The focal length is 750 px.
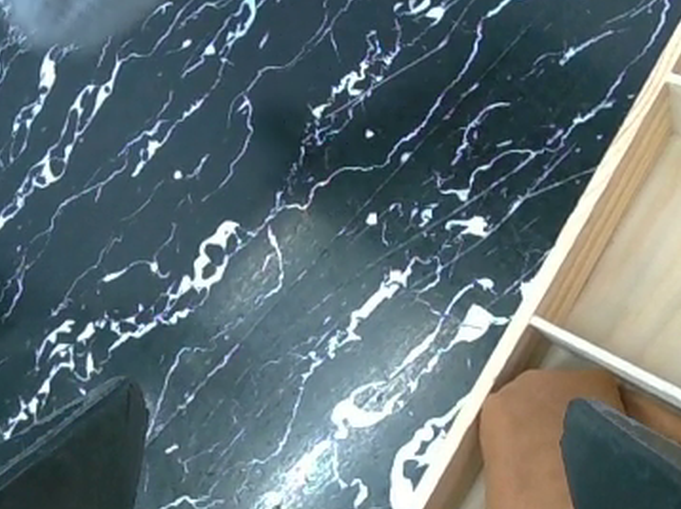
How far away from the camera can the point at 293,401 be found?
37.8cm

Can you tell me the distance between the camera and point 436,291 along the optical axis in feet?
1.184

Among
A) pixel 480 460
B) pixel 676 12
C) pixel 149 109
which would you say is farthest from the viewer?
pixel 149 109

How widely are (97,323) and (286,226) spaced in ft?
0.449

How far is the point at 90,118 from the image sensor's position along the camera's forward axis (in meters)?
0.505

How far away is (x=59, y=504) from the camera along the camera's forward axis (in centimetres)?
10.7

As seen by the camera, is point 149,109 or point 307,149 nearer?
point 307,149

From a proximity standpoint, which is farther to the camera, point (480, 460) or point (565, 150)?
point (565, 150)

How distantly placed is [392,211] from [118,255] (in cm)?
18.0

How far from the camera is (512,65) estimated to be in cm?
37.9

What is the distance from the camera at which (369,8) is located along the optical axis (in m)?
0.429

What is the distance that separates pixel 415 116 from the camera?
0.396 m

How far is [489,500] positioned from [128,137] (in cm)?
32.9

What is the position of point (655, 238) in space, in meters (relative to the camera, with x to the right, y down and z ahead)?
(0.136, -0.007, 0.320)

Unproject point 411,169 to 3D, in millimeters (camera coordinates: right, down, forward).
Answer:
(37, -43, 387)

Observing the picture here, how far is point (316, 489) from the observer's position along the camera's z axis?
14.09 inches

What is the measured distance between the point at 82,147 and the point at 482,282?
293 mm

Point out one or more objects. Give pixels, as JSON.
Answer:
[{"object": "tan roll", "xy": [556, 500]}]
